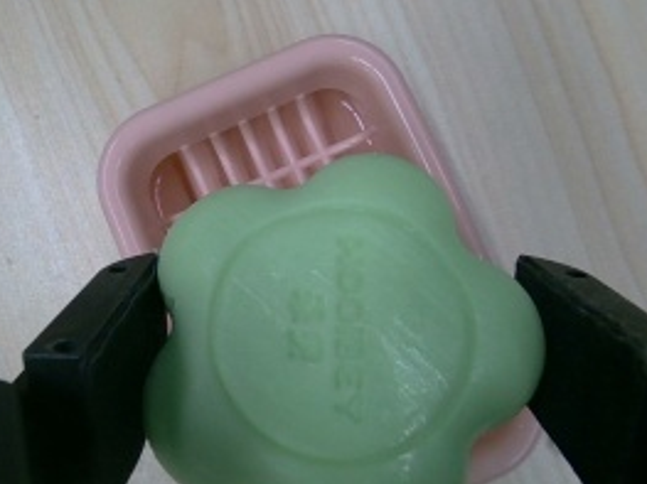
Q: At what distance from the camera does the surface at (82, 345) appear (metres)?
A: 0.063m
Q: How far back from the lens is the dish near (257, 138) (metres)?
A: 0.147m
Q: What distance separates the surface at (360, 67) from the camera (metres)?
A: 0.138m
